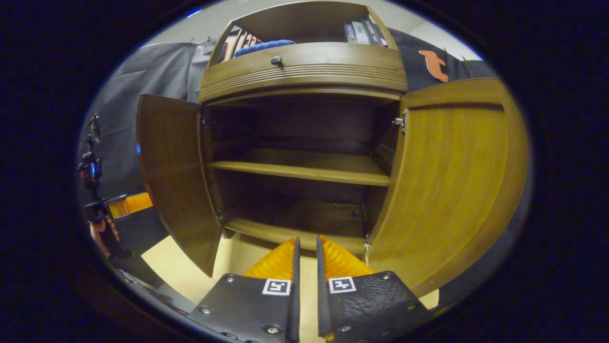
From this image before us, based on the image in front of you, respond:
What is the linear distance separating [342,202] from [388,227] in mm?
375

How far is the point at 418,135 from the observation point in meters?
0.163

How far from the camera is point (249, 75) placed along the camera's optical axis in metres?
0.226

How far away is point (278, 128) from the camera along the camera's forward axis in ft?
1.727

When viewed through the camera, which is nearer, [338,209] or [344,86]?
[344,86]

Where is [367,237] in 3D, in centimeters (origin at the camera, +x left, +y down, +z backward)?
(-17.4, 19.5, -36.9)

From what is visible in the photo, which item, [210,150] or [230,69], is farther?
[210,150]

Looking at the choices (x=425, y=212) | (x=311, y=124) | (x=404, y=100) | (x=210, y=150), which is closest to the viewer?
(x=425, y=212)

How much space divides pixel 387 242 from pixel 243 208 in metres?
0.480

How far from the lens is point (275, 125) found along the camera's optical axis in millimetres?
522

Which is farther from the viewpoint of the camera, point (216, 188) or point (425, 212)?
point (216, 188)

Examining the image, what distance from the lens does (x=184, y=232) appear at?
208mm

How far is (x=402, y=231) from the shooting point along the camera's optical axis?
18.5cm

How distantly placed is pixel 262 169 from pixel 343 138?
31.9 centimetres

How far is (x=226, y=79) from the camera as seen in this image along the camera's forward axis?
23.5 cm

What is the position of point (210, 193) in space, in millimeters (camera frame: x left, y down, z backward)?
(248, 54, -341)

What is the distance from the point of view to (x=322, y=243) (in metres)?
0.121

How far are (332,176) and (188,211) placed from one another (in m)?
0.308

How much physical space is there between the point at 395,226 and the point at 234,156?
0.446 metres

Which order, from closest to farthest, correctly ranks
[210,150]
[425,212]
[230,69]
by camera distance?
[425,212] → [230,69] → [210,150]

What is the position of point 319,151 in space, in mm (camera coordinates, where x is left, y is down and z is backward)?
(-48, -89, -501)

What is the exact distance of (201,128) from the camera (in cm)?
28.6

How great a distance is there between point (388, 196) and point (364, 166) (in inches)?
4.75
